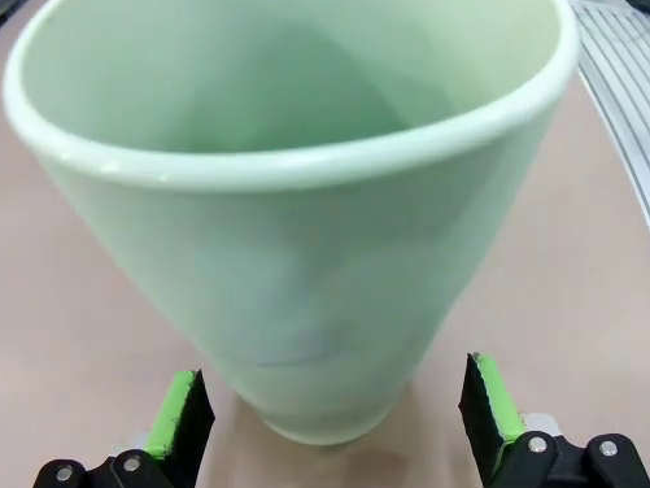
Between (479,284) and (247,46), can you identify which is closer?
(247,46)

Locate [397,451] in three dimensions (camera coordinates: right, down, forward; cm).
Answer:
(2.9, 8.1, 17.1)

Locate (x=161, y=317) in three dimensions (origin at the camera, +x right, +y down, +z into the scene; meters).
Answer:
(-0.075, 0.034, 0.207)

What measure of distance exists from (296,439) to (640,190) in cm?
45.3

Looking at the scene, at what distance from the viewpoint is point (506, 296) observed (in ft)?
0.685

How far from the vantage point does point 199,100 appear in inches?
3.93

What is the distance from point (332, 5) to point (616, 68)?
25.60 inches

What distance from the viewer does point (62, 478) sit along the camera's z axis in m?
0.083

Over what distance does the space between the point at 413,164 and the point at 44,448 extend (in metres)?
0.204

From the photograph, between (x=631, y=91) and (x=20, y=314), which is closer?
(x=20, y=314)

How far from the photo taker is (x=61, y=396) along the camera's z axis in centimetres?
18.3

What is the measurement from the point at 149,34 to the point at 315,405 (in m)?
0.098

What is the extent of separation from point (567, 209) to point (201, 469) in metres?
0.222

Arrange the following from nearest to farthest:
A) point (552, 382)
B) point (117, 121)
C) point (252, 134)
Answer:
point (117, 121) → point (252, 134) → point (552, 382)

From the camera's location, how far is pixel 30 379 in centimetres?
18.7

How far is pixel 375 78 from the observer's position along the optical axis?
0.348ft

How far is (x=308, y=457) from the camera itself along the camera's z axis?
0.558 ft

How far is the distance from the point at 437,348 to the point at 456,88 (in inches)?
5.00

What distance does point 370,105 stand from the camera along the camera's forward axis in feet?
0.363

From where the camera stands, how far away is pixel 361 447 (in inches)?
6.77

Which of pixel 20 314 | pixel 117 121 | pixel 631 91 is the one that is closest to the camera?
pixel 117 121

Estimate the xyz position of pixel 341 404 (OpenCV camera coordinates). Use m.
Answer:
(0.005, 0.043, 0.122)

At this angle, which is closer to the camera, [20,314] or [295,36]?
[295,36]
